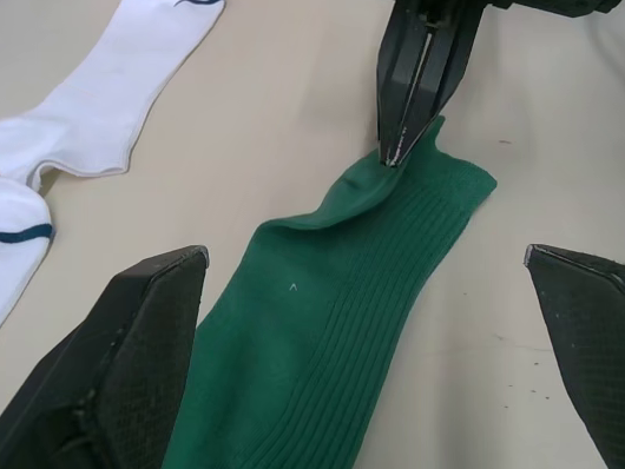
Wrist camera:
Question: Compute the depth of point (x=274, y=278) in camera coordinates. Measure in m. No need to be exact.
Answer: 0.20 metres

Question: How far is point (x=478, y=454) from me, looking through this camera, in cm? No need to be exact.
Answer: 16 centimetres

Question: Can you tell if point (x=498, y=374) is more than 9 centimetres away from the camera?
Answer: Yes

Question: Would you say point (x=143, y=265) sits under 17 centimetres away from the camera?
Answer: Yes

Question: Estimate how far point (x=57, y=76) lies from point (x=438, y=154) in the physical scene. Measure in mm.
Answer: 299 millimetres

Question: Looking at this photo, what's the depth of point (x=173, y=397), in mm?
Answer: 83 millimetres

